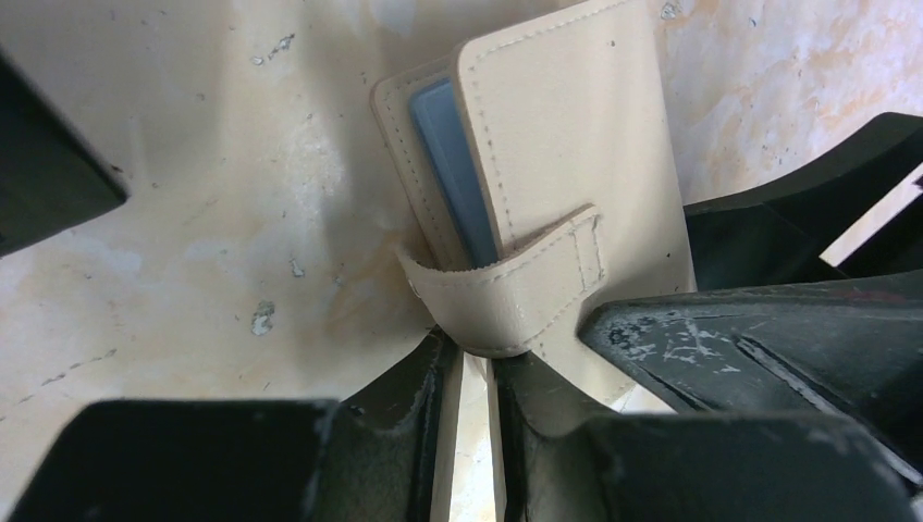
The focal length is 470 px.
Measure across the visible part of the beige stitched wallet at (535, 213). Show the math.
True size ≈ 7.3 cm
Edges: (423, 232), (678, 189)
Size in pixels = √((678 - 423)² + (232 - 189)²) = 259 px
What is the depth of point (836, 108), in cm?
24.8
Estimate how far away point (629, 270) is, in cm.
12.8
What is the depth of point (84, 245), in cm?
9.5
